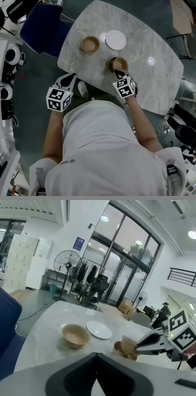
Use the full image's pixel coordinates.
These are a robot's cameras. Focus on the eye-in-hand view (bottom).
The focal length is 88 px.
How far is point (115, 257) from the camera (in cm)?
362.1
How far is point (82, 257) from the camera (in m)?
3.01
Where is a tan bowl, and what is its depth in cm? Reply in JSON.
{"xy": [74, 335], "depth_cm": 37.3}
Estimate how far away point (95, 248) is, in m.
3.21
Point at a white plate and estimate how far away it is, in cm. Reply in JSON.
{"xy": [98, 330], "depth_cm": 49.7}
